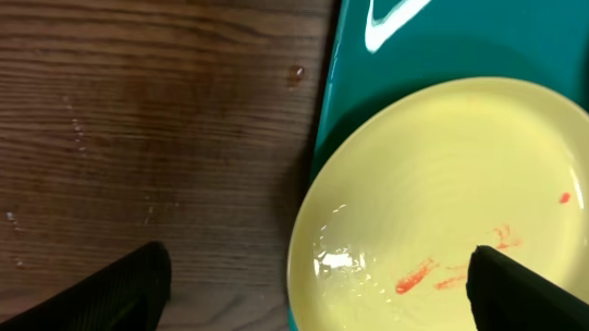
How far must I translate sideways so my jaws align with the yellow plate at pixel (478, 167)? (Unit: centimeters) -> right by 8.8 cm
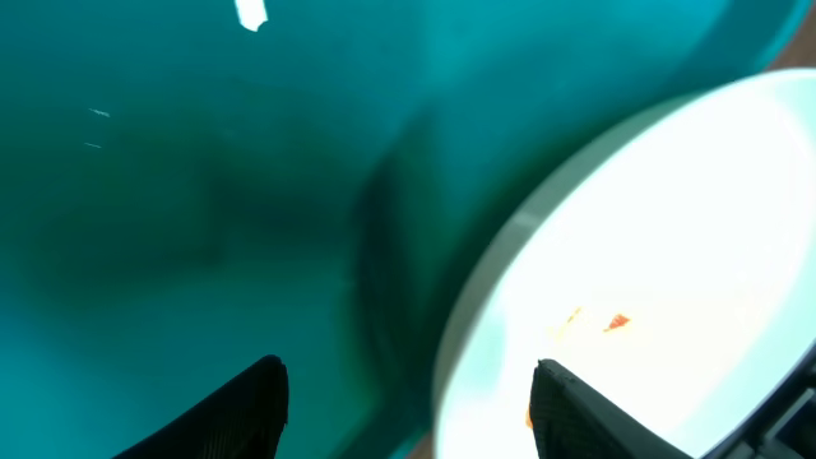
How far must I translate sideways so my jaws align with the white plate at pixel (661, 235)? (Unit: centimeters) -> right by 9.1 cm
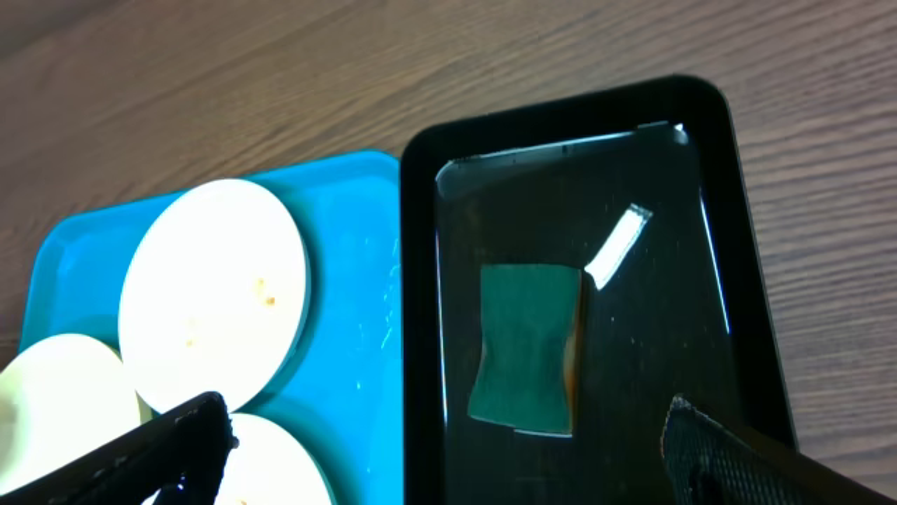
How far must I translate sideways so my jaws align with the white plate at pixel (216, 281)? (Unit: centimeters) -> left by 18.9 cm
